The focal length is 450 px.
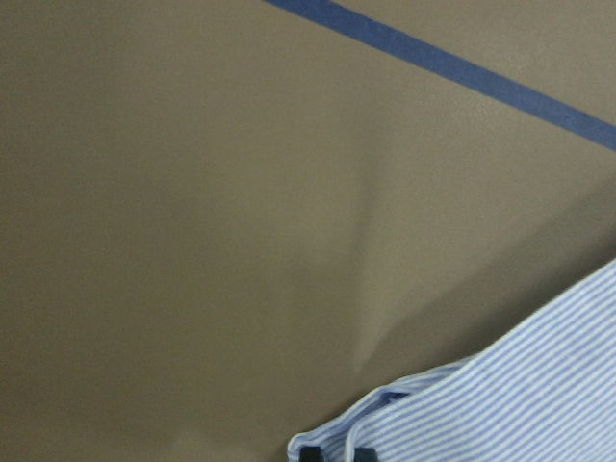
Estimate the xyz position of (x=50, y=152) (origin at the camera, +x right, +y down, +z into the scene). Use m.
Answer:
(-0.084, -0.026, 0.145)

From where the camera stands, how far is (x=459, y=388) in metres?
0.153

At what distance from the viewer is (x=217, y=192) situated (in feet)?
0.509

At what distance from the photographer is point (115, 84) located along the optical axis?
15.0 cm

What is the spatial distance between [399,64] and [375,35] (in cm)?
1.4

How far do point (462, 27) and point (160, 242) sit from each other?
0.456ft

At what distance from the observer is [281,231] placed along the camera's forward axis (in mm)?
159

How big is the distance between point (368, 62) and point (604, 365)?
5.52 inches

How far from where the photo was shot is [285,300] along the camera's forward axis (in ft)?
0.520

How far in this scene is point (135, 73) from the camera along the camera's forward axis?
15.1 cm

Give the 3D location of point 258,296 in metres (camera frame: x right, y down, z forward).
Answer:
(-0.018, 0.022, 0.157)

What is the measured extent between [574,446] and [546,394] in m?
0.023

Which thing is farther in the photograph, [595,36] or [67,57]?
[595,36]

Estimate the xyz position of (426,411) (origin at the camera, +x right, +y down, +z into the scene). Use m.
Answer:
(0.041, 0.061, 0.153)

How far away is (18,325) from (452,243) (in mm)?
152

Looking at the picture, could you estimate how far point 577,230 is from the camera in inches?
7.09

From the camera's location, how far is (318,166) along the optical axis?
162 mm

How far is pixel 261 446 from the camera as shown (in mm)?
156

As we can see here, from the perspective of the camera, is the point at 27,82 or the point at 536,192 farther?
the point at 536,192

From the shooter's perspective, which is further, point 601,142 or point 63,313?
point 601,142

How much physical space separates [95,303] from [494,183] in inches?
5.94
